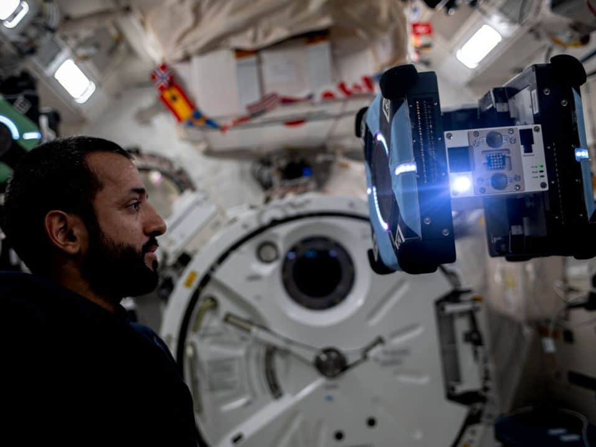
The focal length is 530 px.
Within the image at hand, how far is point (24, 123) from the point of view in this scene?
236 centimetres

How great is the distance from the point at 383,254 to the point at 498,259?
274 cm

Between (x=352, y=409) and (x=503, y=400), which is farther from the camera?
(x=503, y=400)

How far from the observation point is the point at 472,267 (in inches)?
177

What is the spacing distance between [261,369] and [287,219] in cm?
90

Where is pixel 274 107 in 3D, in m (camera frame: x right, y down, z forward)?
(-0.16, -0.77, 3.49)

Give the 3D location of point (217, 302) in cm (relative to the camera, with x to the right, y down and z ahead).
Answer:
(-47, 47, 308)

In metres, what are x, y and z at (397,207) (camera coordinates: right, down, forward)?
(0.31, -0.05, 1.68)

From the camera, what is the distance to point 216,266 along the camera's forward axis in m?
3.08

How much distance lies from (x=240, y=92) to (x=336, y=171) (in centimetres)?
146

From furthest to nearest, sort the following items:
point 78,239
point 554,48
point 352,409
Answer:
1. point 554,48
2. point 352,409
3. point 78,239

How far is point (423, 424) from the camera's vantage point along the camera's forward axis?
3.08 m

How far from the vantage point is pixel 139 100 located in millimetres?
4684

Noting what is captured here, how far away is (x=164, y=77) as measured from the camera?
11.3 feet

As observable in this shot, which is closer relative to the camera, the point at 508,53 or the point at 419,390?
the point at 419,390

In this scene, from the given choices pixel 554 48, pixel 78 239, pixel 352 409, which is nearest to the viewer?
pixel 78 239

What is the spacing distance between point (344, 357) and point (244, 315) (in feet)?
2.06

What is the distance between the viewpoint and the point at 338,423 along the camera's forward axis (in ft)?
9.96

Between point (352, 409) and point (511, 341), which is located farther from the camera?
point (511, 341)

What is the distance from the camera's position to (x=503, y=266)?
168 inches

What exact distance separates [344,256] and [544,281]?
1.76 metres

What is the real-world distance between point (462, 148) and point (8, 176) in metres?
1.89

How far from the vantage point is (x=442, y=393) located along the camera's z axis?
307 centimetres
